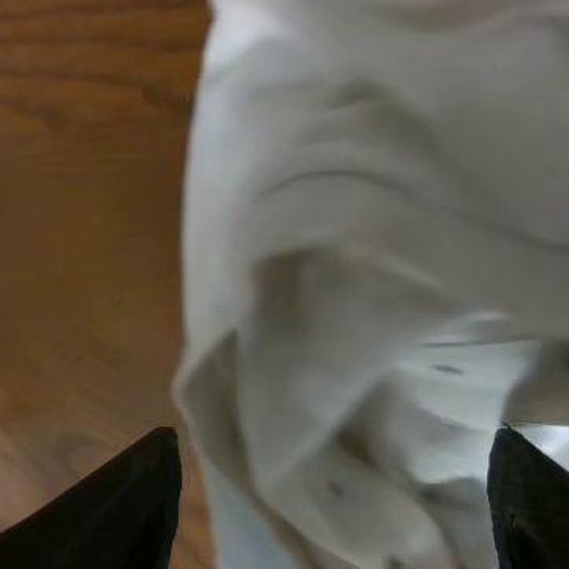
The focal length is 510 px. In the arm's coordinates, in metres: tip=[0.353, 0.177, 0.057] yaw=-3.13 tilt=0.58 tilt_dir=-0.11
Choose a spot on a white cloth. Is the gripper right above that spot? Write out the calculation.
White cloth: at (500, 174)
Spot straight below the gripper: (423, 376)
Gap right in the image ≈ 0.010 m
Gap up in the image ≈ 0.049 m
Image right, in the arm's axes = (cos(yaw), sin(yaw)) = (cos(-3.13), sin(-3.13)) = (-1.000, -0.012)
Image up, in the arm's axes = (-sin(yaw), cos(yaw)) = (0.012, -1.000)
Move = gap right × image right + gap up × image up = 0.010 × (-1.000, -0.012) + 0.049 × (0.012, -1.000) = (-0.009, -0.049) m
Target = tip + move = (0.353, 0.177) + (-0.009, -0.049) = (0.344, 0.128) m
Distance to move = √((-0.009)² + (-0.049)²) = 0.050 m
Lined up (within 0.02 m)? 0.050 ≥ 0.02, so no
